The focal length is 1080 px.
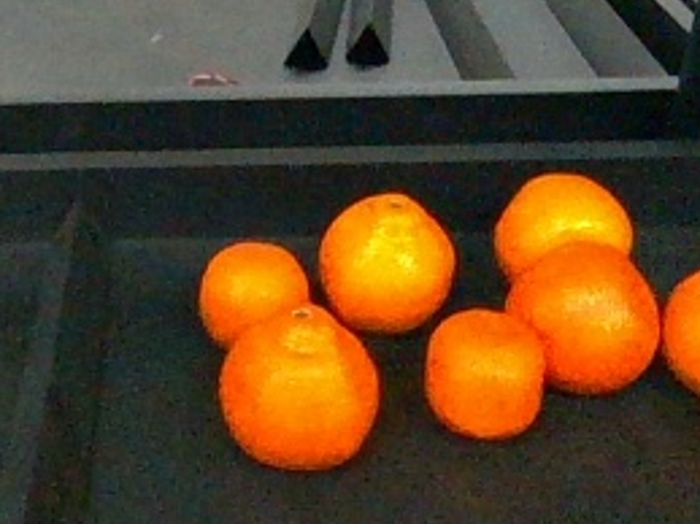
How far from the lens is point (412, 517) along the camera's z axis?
0.64 meters

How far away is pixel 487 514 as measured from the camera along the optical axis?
2.134 feet

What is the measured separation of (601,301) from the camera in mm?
701

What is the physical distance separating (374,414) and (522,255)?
0.611 feet

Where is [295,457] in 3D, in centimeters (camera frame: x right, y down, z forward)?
(-3.3, 11.4, 64.3)

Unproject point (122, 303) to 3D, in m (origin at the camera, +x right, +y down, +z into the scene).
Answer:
(-0.166, 0.031, 0.780)

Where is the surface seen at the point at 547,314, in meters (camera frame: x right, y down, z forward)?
(0.122, 0.032, 0.709)

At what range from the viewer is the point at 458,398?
673mm

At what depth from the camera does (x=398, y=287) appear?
0.73 metres

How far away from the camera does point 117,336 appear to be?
0.75 meters

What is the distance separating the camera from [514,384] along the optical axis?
0.67m

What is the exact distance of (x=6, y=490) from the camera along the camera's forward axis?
1.743ft

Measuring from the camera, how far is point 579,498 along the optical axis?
0.67m
